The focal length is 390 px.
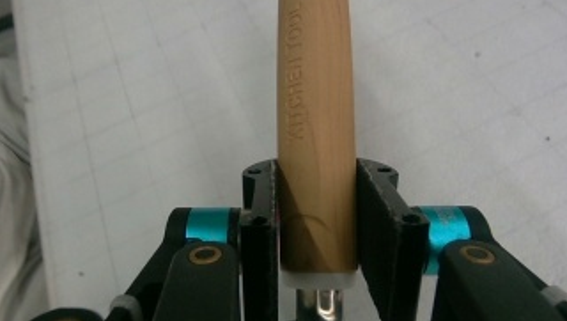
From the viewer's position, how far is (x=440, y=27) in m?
0.177

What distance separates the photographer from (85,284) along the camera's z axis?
139 mm

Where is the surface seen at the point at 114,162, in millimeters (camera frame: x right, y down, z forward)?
(-73, 1, 165)

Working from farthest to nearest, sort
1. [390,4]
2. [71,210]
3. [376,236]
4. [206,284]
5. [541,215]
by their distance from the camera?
[390,4]
[71,210]
[541,215]
[376,236]
[206,284]

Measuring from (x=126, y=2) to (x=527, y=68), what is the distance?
20.4 cm

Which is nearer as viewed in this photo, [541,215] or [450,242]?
[450,242]

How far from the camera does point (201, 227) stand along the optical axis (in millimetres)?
78

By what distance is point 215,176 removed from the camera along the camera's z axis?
0.507 feet

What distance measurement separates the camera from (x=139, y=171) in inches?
6.35

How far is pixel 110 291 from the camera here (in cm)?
13.7

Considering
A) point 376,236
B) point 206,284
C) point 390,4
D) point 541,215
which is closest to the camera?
point 206,284

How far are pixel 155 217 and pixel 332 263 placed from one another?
89 millimetres

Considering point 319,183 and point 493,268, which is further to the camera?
point 319,183

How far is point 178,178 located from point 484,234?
117 mm

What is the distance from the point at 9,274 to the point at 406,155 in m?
0.237

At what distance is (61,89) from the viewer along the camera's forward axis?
19.2 centimetres

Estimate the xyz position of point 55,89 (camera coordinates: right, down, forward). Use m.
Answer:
(-0.115, -0.036, 0.193)

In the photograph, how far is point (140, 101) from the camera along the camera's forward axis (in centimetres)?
18.0

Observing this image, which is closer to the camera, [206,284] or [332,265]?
[206,284]

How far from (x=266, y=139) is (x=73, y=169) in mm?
86

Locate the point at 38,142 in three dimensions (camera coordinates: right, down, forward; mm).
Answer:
(-114, -8, 177)

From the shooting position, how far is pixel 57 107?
187mm

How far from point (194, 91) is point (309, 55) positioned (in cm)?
9.7
